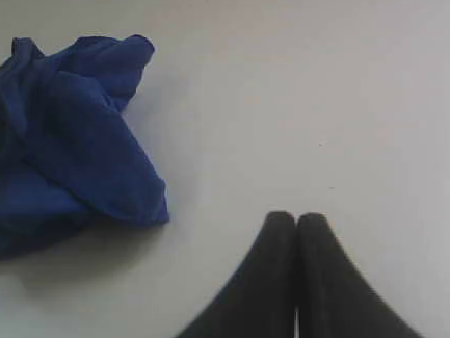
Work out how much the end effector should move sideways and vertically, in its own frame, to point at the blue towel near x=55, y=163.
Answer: Move 14.9 cm to the left and 6.9 cm down.
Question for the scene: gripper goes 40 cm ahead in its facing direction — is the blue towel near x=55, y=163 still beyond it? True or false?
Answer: False
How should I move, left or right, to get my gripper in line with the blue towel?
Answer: For the blue towel, it's left.
